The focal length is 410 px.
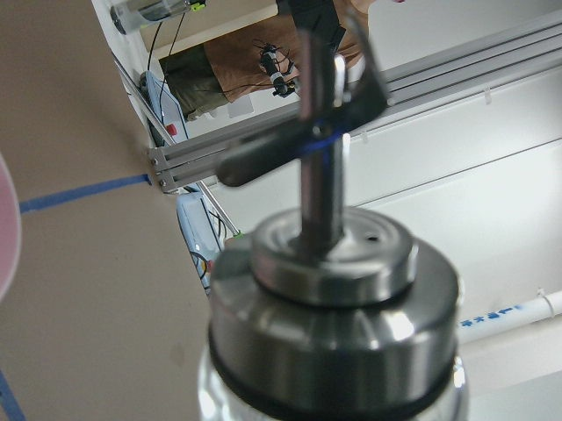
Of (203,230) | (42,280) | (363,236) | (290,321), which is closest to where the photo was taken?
(290,321)

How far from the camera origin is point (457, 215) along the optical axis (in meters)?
2.562

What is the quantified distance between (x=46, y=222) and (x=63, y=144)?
99 mm

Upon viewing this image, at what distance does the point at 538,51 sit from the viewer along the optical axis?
0.544 meters

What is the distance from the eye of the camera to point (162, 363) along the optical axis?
43.8 cm

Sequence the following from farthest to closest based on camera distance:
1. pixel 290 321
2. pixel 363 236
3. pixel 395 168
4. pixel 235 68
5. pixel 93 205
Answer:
pixel 395 168
pixel 235 68
pixel 93 205
pixel 363 236
pixel 290 321

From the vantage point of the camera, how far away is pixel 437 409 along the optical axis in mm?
139

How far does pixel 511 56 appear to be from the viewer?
0.549m

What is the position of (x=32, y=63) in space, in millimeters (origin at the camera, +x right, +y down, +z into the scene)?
(-237, -138, 383)

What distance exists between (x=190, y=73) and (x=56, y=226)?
135.7 cm

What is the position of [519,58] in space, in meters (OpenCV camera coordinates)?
(0.322, -0.205, 0.549)

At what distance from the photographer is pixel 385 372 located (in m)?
0.123

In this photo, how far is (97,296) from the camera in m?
0.364

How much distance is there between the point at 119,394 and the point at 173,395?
102mm

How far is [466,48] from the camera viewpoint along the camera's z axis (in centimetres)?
55.1

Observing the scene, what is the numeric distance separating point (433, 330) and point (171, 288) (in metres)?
0.446

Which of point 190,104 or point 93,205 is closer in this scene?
point 93,205

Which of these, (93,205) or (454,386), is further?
(93,205)

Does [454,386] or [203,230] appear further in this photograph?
[203,230]

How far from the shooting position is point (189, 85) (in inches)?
62.58

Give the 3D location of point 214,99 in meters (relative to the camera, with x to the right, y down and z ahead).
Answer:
(-0.274, -0.446, 1.650)

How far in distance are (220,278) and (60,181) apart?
0.281 m

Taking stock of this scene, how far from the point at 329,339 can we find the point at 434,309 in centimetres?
3.9
